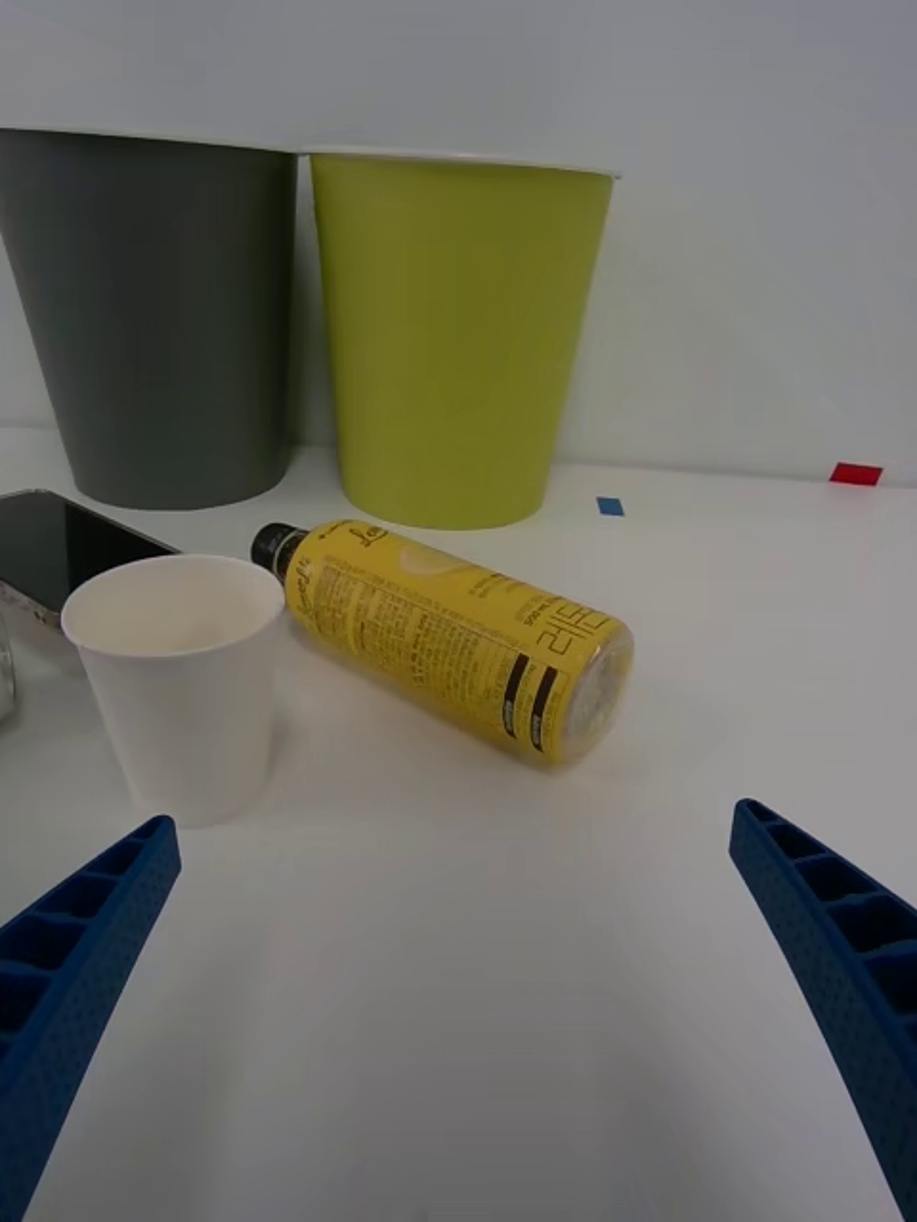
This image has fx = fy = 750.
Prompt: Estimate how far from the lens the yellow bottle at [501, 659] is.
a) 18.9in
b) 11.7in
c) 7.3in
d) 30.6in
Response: b

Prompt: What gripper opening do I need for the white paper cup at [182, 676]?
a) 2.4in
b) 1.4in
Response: a

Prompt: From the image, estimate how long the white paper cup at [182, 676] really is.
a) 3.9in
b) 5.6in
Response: a

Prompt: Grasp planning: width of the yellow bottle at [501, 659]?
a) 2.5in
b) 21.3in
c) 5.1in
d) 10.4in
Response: a

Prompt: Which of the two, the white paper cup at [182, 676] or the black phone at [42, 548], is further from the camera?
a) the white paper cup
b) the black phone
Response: b

